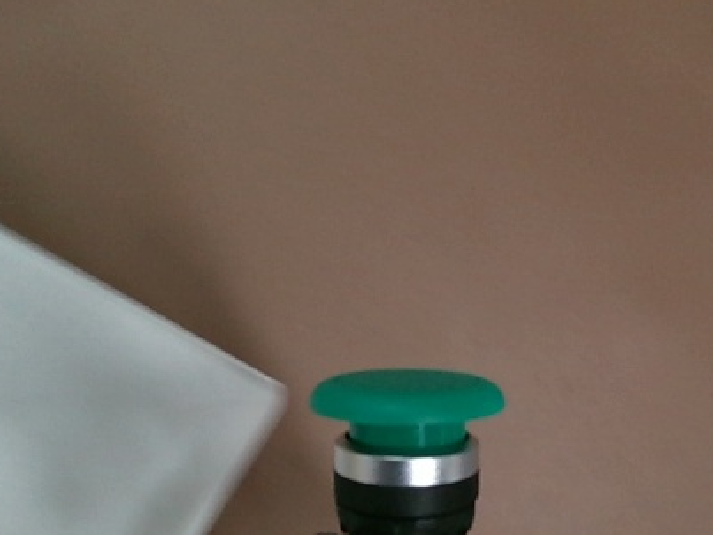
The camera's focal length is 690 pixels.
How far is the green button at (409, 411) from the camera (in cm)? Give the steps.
Actual span ≈ 3.7 cm
Opposite edges: (315, 411), (499, 411)
Apparent span = 499 − 315 = 184 px
Depth = focal length × actual span / apparent span = 690 × 3.7 / 184 = 13.9 cm
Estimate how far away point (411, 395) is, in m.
0.133
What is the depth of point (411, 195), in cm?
41.6
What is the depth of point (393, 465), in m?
0.130
